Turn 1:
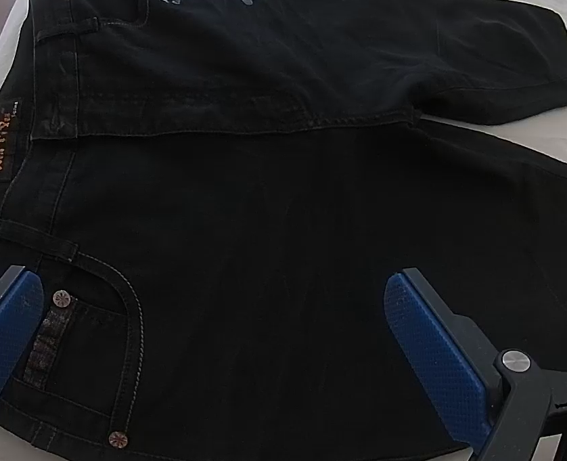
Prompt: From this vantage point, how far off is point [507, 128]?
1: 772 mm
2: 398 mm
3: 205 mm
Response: 2

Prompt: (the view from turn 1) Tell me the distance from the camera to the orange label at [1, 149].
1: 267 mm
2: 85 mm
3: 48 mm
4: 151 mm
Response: 1

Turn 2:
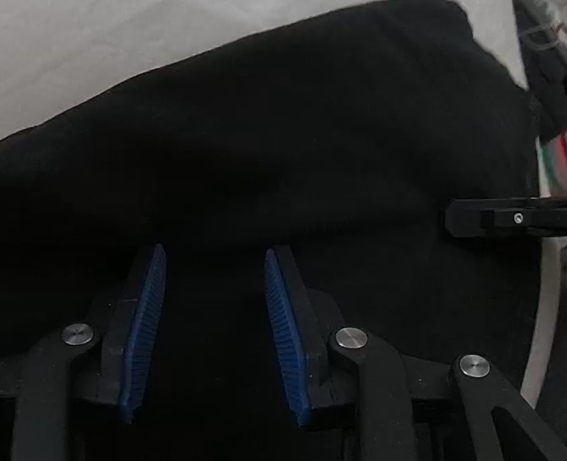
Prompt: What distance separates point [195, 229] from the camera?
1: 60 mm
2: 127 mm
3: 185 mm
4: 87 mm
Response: 2

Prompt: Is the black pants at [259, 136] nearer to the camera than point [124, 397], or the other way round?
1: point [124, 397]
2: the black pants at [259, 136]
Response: 1

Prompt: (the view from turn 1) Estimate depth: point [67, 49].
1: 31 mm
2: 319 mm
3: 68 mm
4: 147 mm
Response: 2

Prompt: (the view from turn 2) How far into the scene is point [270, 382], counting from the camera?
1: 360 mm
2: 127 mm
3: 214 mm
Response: 2

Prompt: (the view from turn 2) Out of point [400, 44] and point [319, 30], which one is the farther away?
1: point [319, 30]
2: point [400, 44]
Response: 2

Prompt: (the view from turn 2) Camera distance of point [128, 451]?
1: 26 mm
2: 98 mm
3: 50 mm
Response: 2

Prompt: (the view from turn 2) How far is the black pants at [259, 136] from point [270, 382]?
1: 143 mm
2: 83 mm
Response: 2

